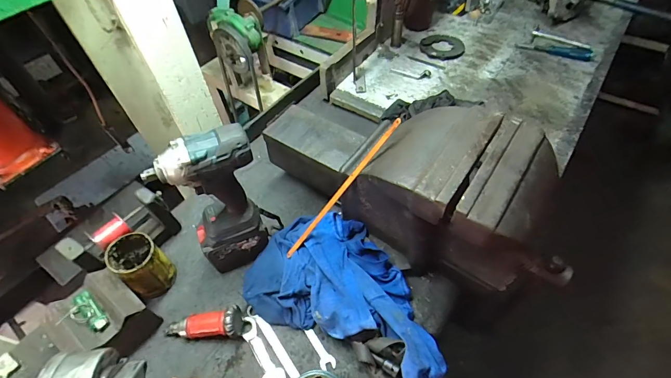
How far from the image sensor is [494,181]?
0.439 m

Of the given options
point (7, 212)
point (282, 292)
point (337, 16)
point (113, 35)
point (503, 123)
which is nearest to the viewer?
point (503, 123)

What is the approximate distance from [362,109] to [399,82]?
0.145m

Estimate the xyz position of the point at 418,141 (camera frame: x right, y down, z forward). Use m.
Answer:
(0.124, -0.071, 0.520)

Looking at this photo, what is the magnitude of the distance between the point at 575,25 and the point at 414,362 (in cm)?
114.1

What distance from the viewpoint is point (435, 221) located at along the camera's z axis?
45.9 cm

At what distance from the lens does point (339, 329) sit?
56.9cm

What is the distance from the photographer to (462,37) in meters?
1.099

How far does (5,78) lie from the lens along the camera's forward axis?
2.029m

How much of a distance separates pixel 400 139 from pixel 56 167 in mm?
2555

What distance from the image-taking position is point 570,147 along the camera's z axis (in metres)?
0.794

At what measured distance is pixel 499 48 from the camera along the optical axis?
3.487 feet

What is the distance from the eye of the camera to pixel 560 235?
4.411 feet

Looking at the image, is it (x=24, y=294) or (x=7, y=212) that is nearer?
(x=24, y=294)

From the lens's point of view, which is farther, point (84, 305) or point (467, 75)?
point (467, 75)

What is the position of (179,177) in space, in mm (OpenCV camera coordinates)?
(-213, -15, 476)

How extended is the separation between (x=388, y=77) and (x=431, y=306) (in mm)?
638

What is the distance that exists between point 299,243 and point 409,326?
0.229 meters

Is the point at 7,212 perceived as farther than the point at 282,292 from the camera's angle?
Yes

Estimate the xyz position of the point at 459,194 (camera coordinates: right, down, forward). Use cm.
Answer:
(15.4, 0.7, 43.2)

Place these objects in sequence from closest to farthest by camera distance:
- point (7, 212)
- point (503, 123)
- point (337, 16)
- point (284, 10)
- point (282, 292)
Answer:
1. point (503, 123)
2. point (282, 292)
3. point (284, 10)
4. point (337, 16)
5. point (7, 212)

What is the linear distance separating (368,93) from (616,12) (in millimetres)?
913

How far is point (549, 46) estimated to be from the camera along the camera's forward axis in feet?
3.352
